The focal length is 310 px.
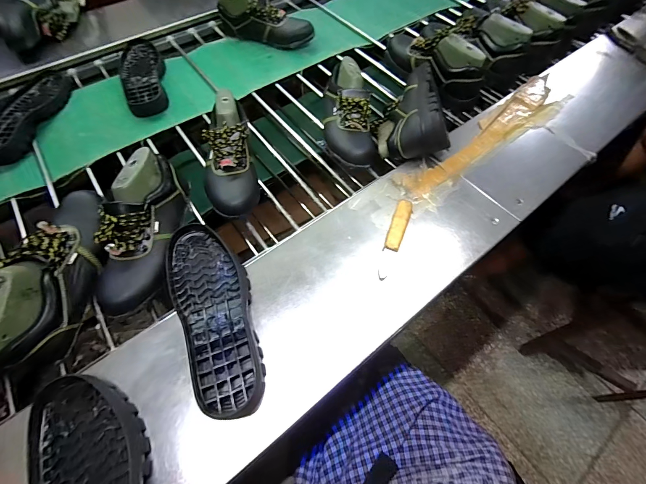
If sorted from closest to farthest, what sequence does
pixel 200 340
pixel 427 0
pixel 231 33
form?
1. pixel 200 340
2. pixel 231 33
3. pixel 427 0

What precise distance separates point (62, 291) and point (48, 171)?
359mm

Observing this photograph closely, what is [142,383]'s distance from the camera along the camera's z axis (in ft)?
1.481

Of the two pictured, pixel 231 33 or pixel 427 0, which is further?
pixel 427 0

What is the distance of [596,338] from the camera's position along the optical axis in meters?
1.148

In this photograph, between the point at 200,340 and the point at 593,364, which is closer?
the point at 200,340

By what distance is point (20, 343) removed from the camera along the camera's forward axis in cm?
43.7

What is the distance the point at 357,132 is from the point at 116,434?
0.619 metres

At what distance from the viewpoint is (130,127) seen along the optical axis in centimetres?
74.2

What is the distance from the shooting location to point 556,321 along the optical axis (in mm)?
1190

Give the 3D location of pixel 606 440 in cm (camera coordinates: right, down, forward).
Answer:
(92.7, 64.5, 102.8)

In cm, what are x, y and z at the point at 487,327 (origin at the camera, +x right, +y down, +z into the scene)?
(62.5, 32.0, 118.7)

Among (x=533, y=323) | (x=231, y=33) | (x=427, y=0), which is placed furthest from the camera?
(x=533, y=323)

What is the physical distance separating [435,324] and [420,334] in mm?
72

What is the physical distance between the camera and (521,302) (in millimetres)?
1217

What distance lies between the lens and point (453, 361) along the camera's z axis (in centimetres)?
113.2

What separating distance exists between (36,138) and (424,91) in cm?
87.1

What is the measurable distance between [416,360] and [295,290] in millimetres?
780

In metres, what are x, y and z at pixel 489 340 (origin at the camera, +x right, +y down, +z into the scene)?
(0.618, 0.362, 1.165)

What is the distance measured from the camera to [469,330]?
117.4cm

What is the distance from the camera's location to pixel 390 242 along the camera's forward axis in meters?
0.539

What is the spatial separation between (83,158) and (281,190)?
0.511 metres

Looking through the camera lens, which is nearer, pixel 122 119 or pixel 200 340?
pixel 200 340
